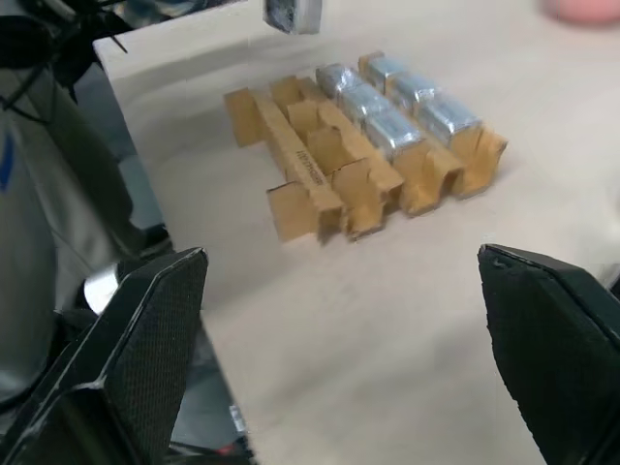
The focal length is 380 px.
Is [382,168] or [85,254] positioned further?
[85,254]

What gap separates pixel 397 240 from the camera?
0.26 metres

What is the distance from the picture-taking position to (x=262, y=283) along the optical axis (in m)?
0.25

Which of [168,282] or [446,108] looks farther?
[446,108]

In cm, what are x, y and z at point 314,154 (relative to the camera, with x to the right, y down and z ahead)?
(0.7, -5.7, 28.8)

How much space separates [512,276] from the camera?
0.08 metres

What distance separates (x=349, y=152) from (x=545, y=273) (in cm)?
21.7

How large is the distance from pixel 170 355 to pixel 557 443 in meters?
0.07

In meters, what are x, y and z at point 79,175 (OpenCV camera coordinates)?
(-0.501, -0.122, 0.848)

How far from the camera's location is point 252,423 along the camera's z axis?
0.632 feet

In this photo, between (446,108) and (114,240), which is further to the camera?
(114,240)

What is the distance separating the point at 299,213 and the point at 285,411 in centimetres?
12.1

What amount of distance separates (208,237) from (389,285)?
0.444 ft

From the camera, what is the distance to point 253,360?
0.21 metres

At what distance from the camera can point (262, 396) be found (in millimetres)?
201

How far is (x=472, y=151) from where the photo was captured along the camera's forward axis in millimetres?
267

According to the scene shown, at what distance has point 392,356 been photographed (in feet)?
0.67

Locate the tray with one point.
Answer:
(329, 169)
